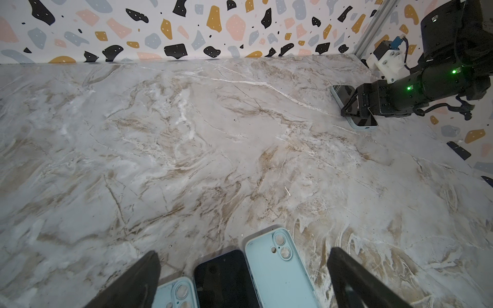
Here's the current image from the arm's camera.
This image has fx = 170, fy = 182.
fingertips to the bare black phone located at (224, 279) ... 16.4 centimetres
